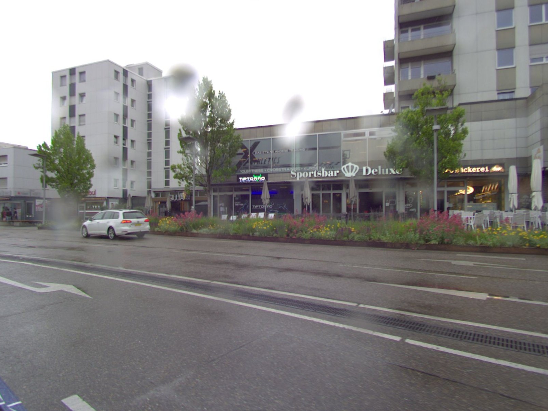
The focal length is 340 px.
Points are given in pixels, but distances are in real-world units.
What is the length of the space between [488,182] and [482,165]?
16.0 ft

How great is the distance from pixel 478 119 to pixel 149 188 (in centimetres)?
4078

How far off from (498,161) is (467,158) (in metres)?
1.69

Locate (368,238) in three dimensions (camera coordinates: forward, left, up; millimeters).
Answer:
(12558, -3381, -1175)

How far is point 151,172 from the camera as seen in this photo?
158 ft

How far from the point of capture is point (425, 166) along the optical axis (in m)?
20.2

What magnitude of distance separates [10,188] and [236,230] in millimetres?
39269

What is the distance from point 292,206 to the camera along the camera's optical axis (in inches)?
1085

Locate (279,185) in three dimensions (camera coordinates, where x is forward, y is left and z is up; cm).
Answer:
(2896, -49, 162)

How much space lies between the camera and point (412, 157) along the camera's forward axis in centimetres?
2035

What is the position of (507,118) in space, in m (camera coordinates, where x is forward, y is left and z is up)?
(22.03, -14.50, 5.26)

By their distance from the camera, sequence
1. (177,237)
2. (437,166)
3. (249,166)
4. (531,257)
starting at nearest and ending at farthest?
(531,257)
(177,237)
(437,166)
(249,166)

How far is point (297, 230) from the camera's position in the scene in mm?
14453

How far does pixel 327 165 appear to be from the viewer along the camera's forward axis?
26484mm

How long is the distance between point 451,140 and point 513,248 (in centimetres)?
1088

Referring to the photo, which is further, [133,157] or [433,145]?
[133,157]

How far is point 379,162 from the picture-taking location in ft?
82.7

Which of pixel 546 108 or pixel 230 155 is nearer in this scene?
pixel 546 108

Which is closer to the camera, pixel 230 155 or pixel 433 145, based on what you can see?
pixel 433 145

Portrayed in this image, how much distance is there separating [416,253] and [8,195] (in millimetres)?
48031

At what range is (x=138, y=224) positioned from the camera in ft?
51.7

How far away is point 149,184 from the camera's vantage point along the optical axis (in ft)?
160

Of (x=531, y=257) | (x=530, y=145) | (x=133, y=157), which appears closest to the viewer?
(x=531, y=257)
